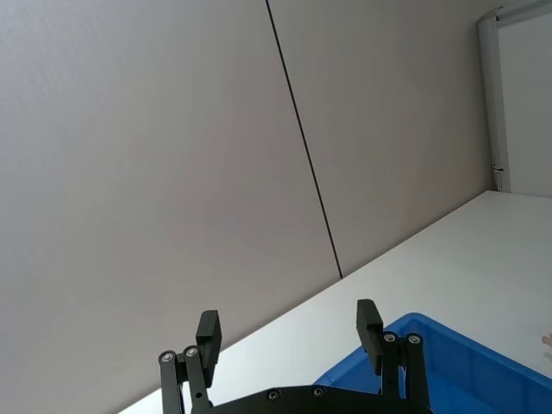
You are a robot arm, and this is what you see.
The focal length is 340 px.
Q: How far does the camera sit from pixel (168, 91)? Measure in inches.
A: Roughly 17.4 inches from the viewpoint.
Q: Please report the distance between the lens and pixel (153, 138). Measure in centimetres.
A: 44.1 centimetres from the camera.
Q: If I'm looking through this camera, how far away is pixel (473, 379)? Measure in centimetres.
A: Roughly 32.7 centimetres from the viewpoint.
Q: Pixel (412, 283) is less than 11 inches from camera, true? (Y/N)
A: N
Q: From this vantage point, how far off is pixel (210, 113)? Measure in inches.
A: It's 18.5 inches away.
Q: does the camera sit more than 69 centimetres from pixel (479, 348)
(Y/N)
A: N
